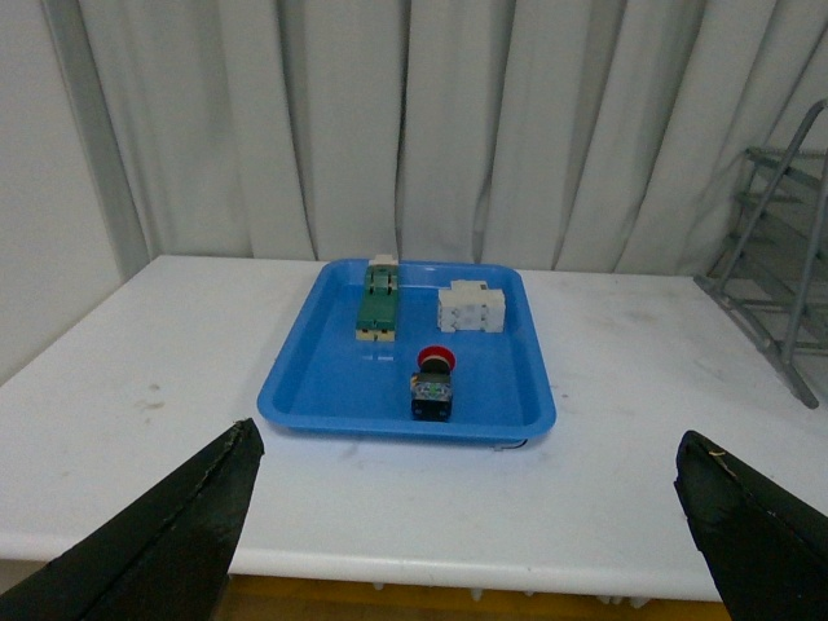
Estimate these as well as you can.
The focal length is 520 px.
Q: Would the gripper still be short of the blue tray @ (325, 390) after advancing 70 cm in the direction it points?
1) No 2) Yes
A: 1)
Q: How far left/right must the TCP travel to sit in line with the blue tray?
1) 9.6 cm to the left 2) 9.6 cm to the right
A: 1)
